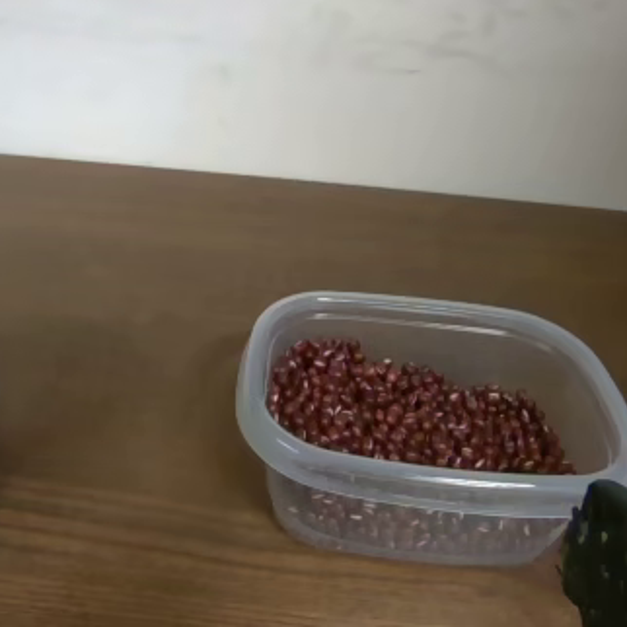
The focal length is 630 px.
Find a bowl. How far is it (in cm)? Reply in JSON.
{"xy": [386, 509], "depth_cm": 24.6}
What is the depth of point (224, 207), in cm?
56.5
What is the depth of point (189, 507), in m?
0.29
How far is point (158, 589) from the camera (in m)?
0.26
